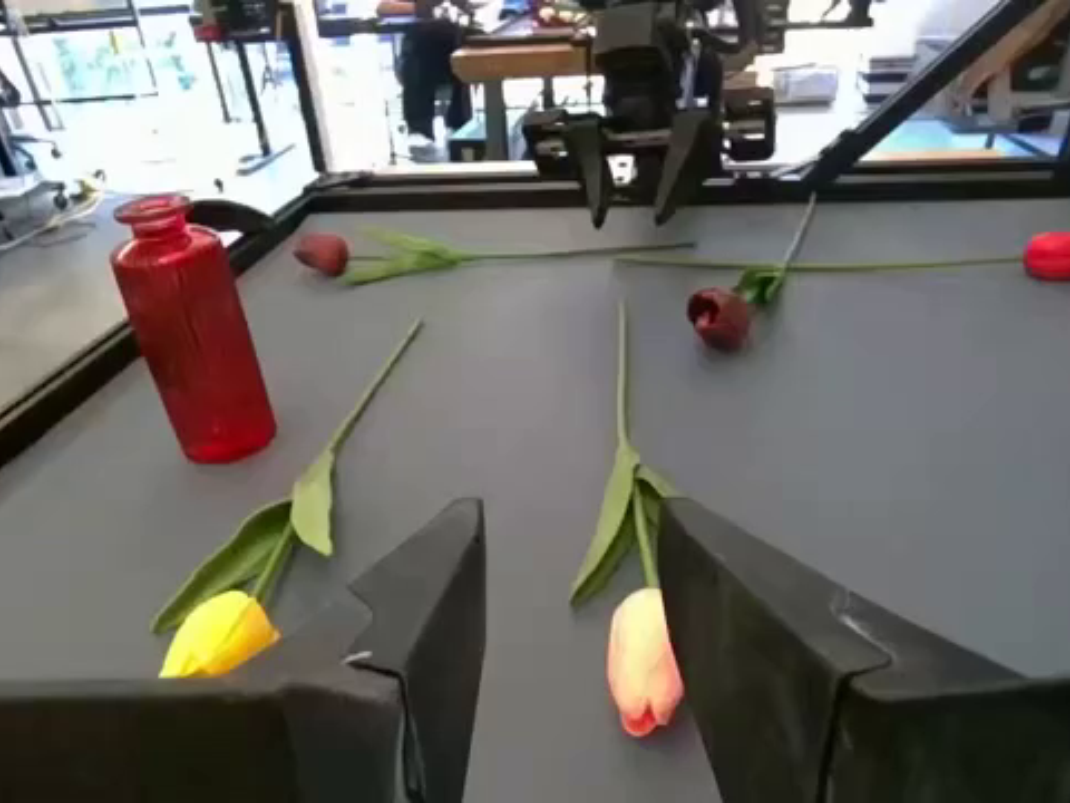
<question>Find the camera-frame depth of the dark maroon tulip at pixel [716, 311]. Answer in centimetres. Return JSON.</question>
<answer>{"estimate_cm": 43.3}</answer>
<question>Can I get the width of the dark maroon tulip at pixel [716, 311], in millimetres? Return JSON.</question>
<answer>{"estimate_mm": 35}</answer>
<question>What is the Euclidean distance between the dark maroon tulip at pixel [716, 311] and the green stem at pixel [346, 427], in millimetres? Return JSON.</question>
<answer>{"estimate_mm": 228}</answer>
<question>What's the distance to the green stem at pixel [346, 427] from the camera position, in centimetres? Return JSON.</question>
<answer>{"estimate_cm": 40.5}</answer>
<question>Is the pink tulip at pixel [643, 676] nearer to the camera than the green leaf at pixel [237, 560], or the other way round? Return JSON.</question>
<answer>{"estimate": "pink tulip"}</answer>
